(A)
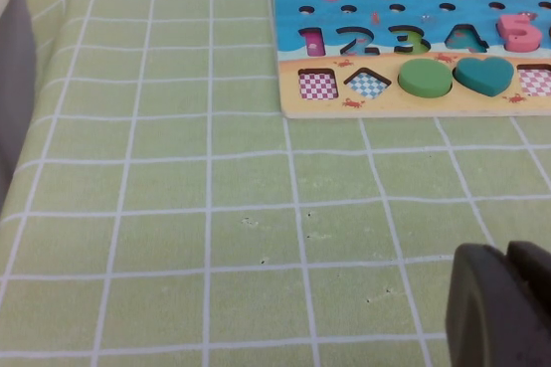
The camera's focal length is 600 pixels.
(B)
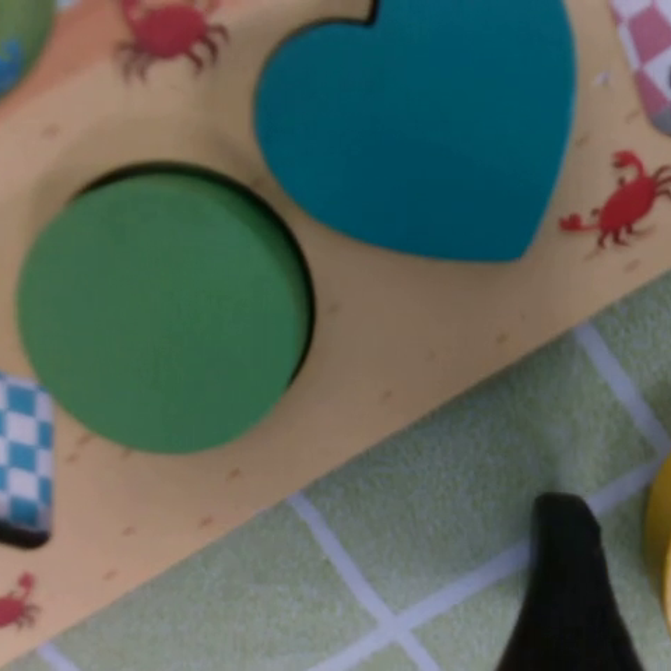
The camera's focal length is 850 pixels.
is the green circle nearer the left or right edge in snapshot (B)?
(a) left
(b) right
a
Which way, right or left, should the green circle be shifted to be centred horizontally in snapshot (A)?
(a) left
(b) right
a
